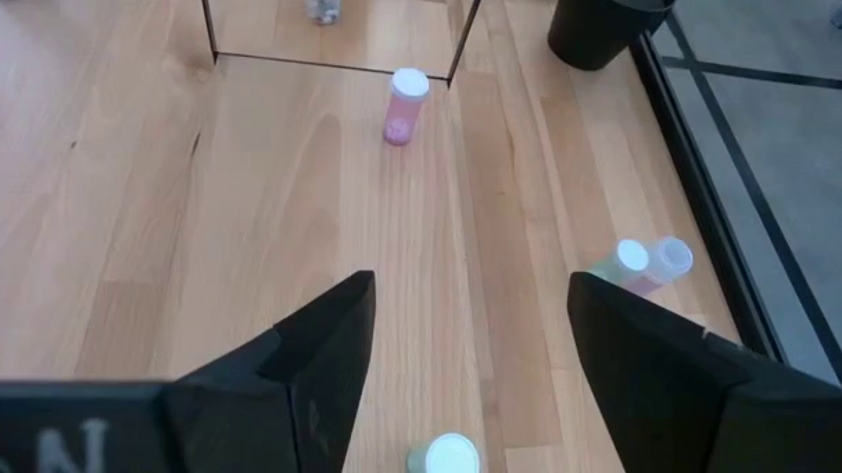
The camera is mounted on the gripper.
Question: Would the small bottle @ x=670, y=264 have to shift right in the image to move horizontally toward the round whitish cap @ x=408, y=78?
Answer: No.

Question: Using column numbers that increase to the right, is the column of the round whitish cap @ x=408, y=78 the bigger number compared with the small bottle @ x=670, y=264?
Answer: No.

